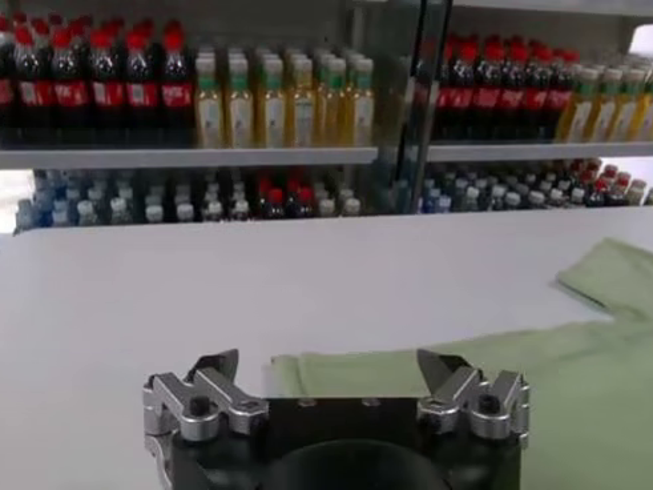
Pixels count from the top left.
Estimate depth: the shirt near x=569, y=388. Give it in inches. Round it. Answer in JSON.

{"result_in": 13}

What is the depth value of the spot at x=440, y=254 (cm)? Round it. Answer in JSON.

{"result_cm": 50}

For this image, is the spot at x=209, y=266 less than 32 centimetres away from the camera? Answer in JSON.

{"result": false}

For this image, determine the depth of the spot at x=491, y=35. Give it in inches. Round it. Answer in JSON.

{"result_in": 53}

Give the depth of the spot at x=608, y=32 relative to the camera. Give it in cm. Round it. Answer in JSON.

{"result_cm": 149}

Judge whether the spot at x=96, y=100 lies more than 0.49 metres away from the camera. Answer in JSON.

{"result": true}

